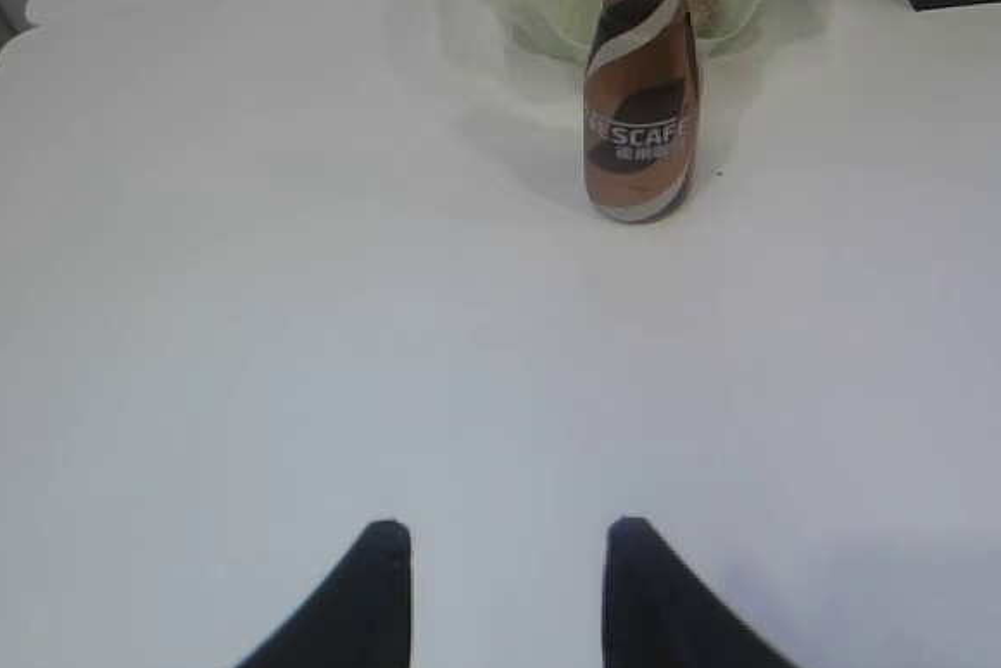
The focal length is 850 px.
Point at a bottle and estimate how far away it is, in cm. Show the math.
Location: (641, 92)
Opposite edges: (584, 96), (699, 96)
Apparent size = 699 - 584 = 115 px
Real size ≈ 5.4 cm
Distance from the camera = focal length × real size / apparent size = 850 × 5.4 / 115 = 39.9 cm
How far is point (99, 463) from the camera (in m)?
0.400
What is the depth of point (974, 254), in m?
0.418
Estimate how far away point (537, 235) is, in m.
0.459
